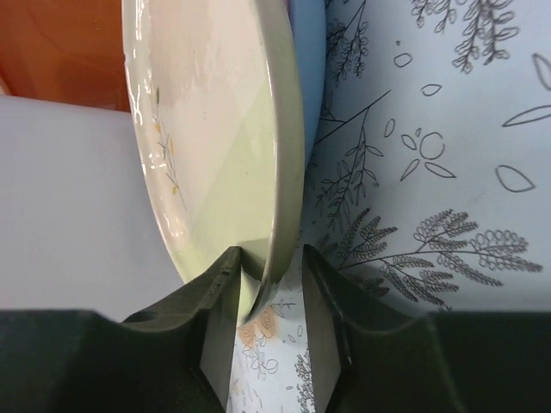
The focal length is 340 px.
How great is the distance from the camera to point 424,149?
0.099 meters

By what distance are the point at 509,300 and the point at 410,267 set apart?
0.030 metres

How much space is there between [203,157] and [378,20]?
0.351 feet

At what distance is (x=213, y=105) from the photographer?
157 millimetres

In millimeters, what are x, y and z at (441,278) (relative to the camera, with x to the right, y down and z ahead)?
(48, 20, 97)

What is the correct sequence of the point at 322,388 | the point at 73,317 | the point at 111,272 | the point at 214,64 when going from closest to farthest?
the point at 73,317, the point at 322,388, the point at 214,64, the point at 111,272

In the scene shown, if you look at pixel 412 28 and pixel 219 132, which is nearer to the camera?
pixel 412 28

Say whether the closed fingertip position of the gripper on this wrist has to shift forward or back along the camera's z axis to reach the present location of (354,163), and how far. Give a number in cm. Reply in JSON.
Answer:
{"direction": "back", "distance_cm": 2.2}

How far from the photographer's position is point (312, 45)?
4.42 inches

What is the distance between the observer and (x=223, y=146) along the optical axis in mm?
155

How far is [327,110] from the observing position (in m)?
0.138

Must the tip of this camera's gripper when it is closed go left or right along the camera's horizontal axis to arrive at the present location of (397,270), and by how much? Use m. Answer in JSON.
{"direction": "right", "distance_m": 0.042}

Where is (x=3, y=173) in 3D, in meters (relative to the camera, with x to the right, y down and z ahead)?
(-0.193, -0.026, 0.237)

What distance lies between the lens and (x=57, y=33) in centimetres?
27.4

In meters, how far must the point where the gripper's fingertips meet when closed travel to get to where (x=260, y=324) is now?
0.092

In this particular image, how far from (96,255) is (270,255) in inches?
7.96

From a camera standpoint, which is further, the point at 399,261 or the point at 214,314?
the point at 399,261

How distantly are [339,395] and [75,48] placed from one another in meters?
0.340

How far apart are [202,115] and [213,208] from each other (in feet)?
0.157

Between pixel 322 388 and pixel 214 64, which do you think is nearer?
pixel 322 388

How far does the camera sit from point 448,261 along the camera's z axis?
9.4cm

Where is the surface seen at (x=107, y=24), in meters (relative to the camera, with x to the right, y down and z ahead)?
(-0.145, -0.159, 0.287)

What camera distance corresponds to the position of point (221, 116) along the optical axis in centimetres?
15.2

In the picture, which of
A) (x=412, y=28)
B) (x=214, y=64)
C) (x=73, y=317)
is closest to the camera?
(x=73, y=317)

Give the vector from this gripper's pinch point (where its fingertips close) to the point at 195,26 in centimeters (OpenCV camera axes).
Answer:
(-3.6, -10.5, 0.8)

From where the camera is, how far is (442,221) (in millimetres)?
95

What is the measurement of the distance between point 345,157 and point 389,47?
0.040m
